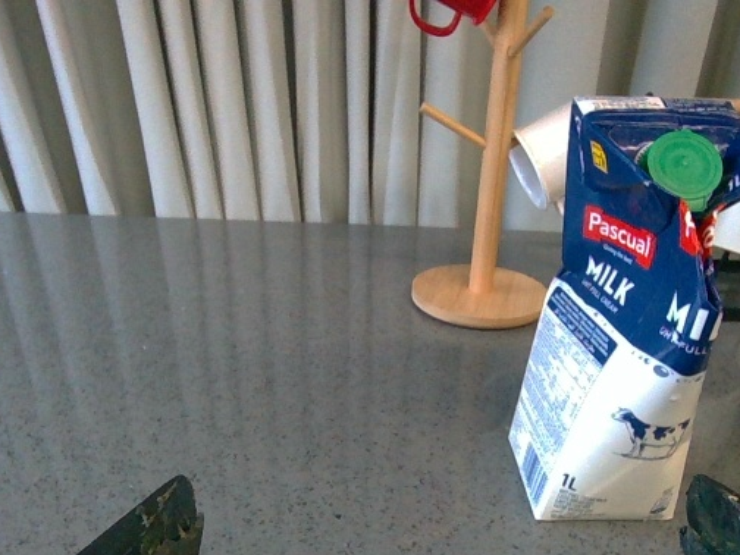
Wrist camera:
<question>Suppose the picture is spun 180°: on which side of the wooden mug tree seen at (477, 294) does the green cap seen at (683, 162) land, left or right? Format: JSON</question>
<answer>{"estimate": "left"}</answer>
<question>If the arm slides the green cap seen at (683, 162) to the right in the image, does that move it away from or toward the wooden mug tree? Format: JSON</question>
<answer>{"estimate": "away from"}</answer>
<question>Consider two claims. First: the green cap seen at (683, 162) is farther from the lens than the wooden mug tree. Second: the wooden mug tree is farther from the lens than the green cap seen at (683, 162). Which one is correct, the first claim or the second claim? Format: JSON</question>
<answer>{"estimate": "the second claim"}</answer>
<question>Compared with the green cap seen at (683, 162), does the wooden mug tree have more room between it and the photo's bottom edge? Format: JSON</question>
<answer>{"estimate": "no"}</answer>
